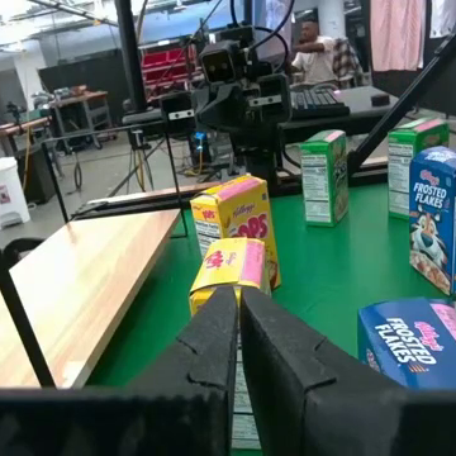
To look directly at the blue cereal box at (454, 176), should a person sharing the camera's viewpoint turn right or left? Right.
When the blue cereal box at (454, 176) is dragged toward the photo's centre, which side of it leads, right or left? Left.
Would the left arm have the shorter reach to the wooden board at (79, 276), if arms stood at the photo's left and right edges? Yes.
